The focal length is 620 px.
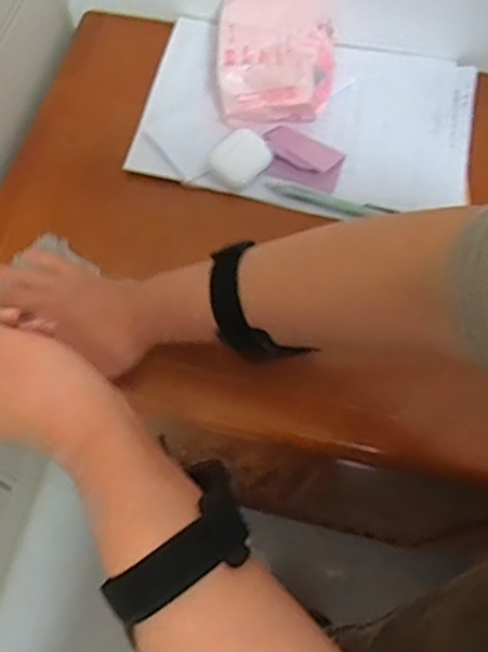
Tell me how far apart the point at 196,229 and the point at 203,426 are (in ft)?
0.56

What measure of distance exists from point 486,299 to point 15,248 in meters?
0.39

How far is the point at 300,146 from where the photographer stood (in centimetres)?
56.4

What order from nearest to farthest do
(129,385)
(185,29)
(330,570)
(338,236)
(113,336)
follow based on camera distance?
(338,236) < (113,336) < (129,385) < (185,29) < (330,570)

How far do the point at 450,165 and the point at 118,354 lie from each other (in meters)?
0.36

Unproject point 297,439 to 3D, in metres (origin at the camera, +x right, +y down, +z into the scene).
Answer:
(0.040, 0.086, 0.501)

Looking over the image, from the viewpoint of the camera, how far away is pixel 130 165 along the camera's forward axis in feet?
1.81

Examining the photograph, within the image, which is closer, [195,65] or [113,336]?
[113,336]

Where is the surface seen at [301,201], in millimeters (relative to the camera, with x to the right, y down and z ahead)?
(52, -113, 558)

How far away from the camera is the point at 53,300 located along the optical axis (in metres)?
0.47

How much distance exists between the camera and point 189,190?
0.55m

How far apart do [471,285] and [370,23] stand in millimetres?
597

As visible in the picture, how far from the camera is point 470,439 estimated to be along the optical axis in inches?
19.48

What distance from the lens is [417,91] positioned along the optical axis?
613 mm

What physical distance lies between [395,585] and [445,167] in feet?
2.10

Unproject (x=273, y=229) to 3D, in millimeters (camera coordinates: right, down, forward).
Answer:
(26, -88, 556)

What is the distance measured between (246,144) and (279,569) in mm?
667

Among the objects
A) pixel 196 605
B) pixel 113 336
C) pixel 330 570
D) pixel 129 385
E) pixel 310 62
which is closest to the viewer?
pixel 196 605

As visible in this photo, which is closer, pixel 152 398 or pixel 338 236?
pixel 338 236

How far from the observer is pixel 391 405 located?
50.0 centimetres

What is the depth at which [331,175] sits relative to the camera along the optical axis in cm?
56.0

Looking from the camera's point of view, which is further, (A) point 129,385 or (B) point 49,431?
(A) point 129,385

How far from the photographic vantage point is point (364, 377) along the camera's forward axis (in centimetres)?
49.6
